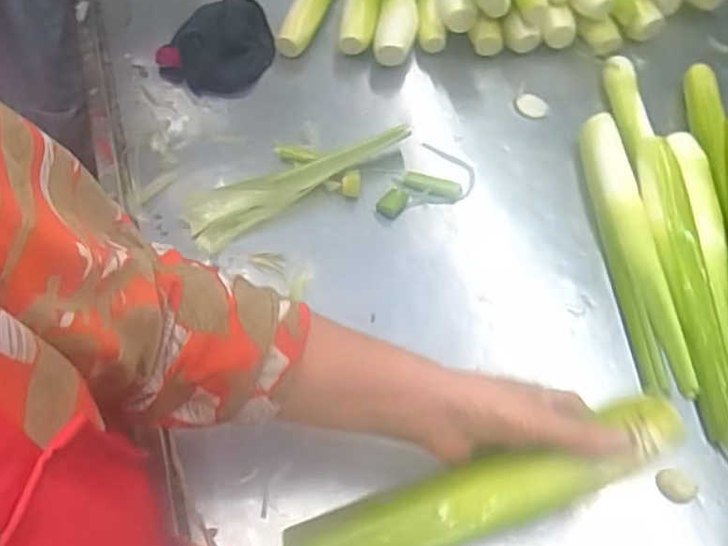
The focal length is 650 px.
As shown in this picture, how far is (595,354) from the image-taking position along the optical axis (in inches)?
22.21

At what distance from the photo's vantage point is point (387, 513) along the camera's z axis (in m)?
0.40

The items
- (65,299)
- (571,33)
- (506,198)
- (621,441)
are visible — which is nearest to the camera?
(65,299)

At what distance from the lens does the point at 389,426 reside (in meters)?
0.41

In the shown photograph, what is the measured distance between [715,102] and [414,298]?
369 mm

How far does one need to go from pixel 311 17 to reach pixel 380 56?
0.09 metres

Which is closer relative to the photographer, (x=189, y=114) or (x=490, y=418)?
(x=490, y=418)

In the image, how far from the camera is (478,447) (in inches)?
16.37

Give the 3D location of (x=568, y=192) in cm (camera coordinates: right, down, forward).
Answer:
(20.3, -8.0, 65.4)

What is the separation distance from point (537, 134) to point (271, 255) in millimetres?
314

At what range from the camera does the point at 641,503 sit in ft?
1.65

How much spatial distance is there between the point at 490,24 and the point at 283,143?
26.1cm

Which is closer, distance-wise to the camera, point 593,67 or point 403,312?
point 403,312

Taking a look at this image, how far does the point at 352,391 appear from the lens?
0.40m

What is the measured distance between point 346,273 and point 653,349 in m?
0.27

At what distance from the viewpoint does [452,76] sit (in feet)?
2.41

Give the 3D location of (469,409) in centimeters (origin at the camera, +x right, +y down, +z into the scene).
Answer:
(6.5, 8.4, 40.5)

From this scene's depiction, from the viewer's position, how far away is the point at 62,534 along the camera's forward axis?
20.9 cm

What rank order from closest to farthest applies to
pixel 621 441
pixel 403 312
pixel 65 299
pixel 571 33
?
pixel 65 299 < pixel 621 441 < pixel 403 312 < pixel 571 33

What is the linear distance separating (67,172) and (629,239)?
19.05 inches

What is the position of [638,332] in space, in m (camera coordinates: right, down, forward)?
(0.239, 0.052, 0.581)

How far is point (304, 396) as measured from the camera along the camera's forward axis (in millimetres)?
392

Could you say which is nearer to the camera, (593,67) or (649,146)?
(649,146)
